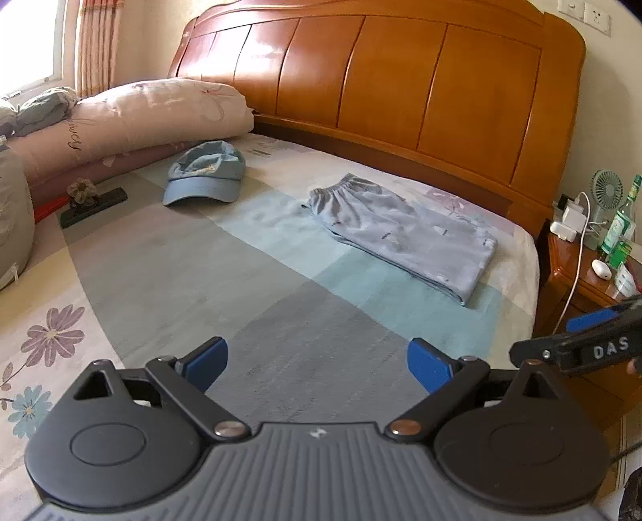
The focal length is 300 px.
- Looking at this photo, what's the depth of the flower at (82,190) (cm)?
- roughly 45.2 centimetres
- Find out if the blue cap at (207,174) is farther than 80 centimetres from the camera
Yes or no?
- no
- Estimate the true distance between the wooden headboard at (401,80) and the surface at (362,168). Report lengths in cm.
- roughly 27.7 centimetres
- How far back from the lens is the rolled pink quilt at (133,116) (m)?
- roughly 0.585 metres
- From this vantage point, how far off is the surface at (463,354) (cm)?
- roughly 30.3 centimetres
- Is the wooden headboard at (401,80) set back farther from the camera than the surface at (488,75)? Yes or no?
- yes
